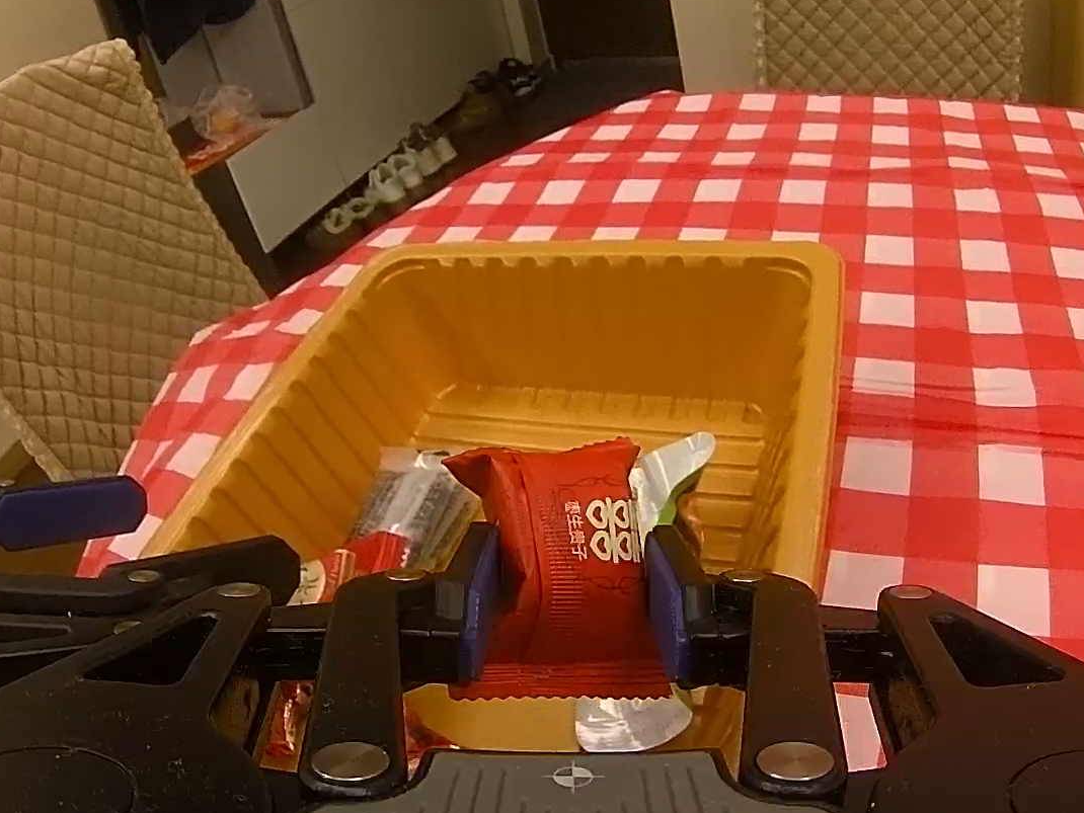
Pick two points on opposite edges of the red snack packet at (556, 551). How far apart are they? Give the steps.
Real span ≈ 4.6 cm
Opposite edges: (554, 454), (559, 696)
Apparent span = √((559 - 554)² + (696 - 454)²) = 242 px
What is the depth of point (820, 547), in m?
0.189
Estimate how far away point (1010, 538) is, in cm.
24.0
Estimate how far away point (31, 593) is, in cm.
10.8
